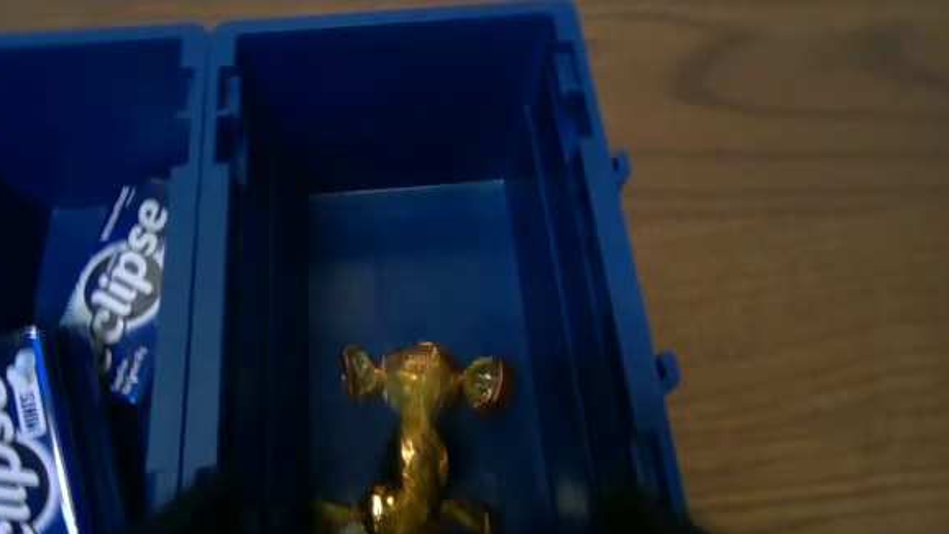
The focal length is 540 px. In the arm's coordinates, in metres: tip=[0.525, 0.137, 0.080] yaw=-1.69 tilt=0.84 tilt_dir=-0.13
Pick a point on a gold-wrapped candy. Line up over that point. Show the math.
Gold-wrapped candy: at (399, 515)
Spot straight below the gripper: (424, 476)
Gap right in the image ≈ -0.007 m
Gap up in the image ≈ -0.011 m
Image right, in the arm's axes = (cos(yaw), sin(yaw)) = (cos(-1.69), sin(-1.69)) = (-0.119, -0.993)
Image up, in the arm's axes = (-sin(yaw), cos(yaw)) = (0.993, -0.119)
Move = gap right × image right + gap up × image up = -0.007 × (-0.119, -0.993) + (-0.011) × (0.993, -0.119) = (-0.010, 0.008) m
Goal = tip + move = (0.525, 0.137) + (-0.010, 0.008) = (0.515, 0.145) m
Length of the move = √((-0.010)² + 0.008²) = 0.013 m
Already lined up (within 0.02 m)? 0.013 < 0.02, so yes
